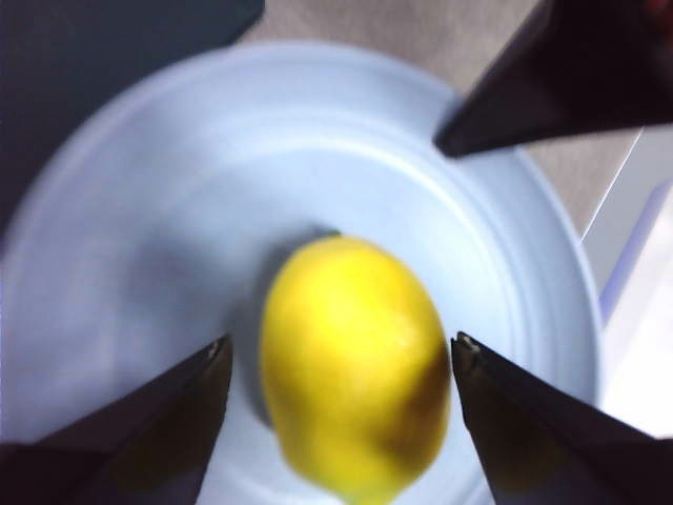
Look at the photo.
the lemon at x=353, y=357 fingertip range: 0.010 m.
